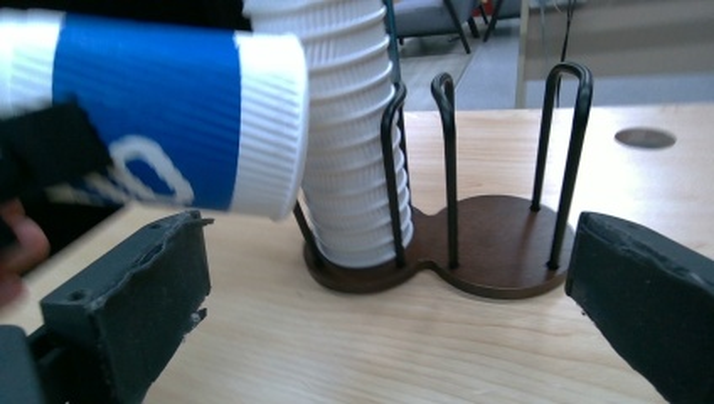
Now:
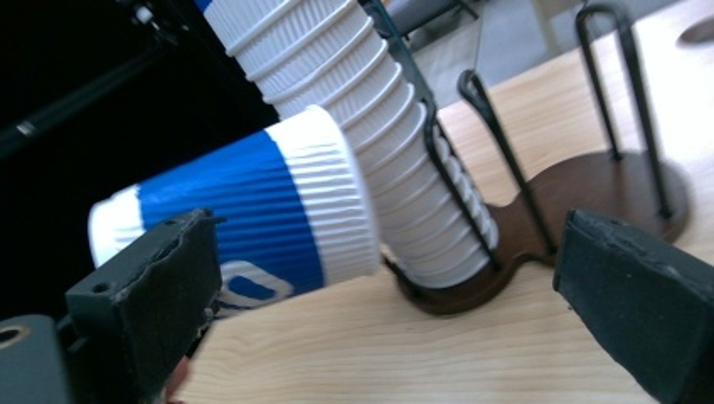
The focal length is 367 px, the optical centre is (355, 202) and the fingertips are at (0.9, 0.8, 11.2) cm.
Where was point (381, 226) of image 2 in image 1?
[308, 185]
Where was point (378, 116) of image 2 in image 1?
[349, 75]
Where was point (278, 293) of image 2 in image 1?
[177, 196]
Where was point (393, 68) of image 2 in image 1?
[381, 37]
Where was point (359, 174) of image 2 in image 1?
[305, 125]
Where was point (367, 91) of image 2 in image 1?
[349, 45]
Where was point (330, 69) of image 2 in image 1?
[324, 7]
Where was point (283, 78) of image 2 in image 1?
out of view
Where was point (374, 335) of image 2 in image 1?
[263, 290]
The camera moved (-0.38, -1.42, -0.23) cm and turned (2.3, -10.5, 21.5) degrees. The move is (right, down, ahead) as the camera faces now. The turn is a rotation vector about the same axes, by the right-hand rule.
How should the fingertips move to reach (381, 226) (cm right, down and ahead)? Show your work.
In image 1: (308, 185)
Lens distortion: small
Corrected for the turn = (308, 185) rotated by (-2.3, 10.5, -21.5) degrees = (374, 205)
Parallax in y = 205 − 226 = -21 px
Pixels from centre = 205 − 202 = 3 px
Depth = (focal length × move down − pixels from centre × move ahead) / parallax = (367 × (-1.42) − 3 × (-0.23)) / (-21) = (-521.14 − (-0.69)) / (-21) = -520.45 / (-21) = 24.8 cm
Right of the camera = (x − centre x) × depth / focal length = (381 − 355) × 24.8 / 367 = 1.8 cm
Down from the camera = (y − centre y) × depth / focal length = (226 − 202) × 24.8 / 367 = 1.6 cm
Offset = (right, down, depth) − fingertips = (1.8, 1.6, 24.8) − (0.9, 0.8, 11.2) = (0.9, 0.8, 13.6) cm
Between the fingers? no
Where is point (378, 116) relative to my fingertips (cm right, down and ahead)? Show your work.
In image 1: (349, 75)
Lens distortion: small
Corrected for the turn = (349, 75) rotated by (-2.3, 10.5, -21.5) degrees = (372, 89)
Parallax in y = 89 − 116 = -27 px
Pixels from centre = 89 − 202 = -113 px
Depth = (focal length × move down − pixels from centre × move ahead) / parallax = (367 × (-1.42) − (-113) × (-0.23)) / (-27) = (-521.14 − 25.99) / (-27) = -547.13 / (-27) = 20.3 cm
Right of the camera = (x − centre x) × depth / focal length = (378 − 355) × 20.3 / 367 = 1.3 cm
Down from the camera = (y − centre y) × depth / focal length = (116 − 202) × 20.3 / 367 = -4.8 cm
Offset = (right, down, depth) − fingertips = (1.3, -4.8, 20.3) − (0.9, 0.8, 11.2) = (0.4, -5.6, 9.1) cm
Between the fingers? no
